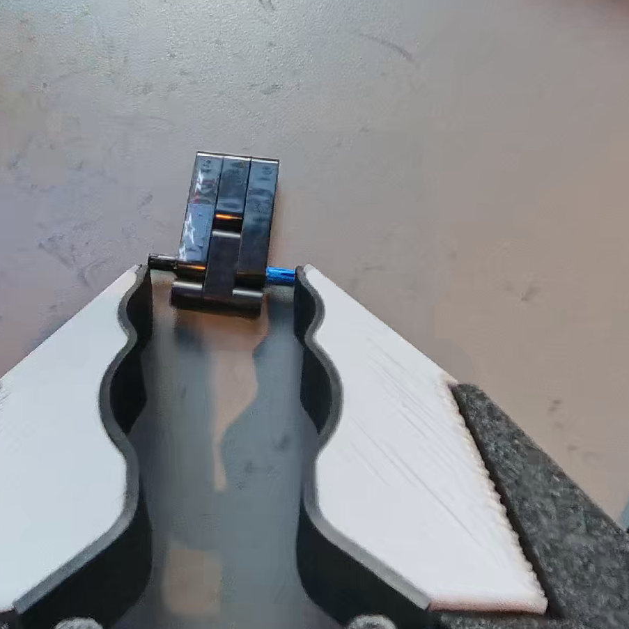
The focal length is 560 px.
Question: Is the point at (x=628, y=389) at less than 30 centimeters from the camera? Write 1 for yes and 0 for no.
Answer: 1

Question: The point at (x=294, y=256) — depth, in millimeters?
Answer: Estimated at 161 millimeters.

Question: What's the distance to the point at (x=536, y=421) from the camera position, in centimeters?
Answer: Estimated at 15.9 centimeters.

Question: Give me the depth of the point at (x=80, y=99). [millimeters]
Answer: 164 millimeters from the camera.

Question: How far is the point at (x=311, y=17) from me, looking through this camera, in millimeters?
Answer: 185 millimeters from the camera.

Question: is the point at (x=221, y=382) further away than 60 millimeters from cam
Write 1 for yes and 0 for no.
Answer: 1

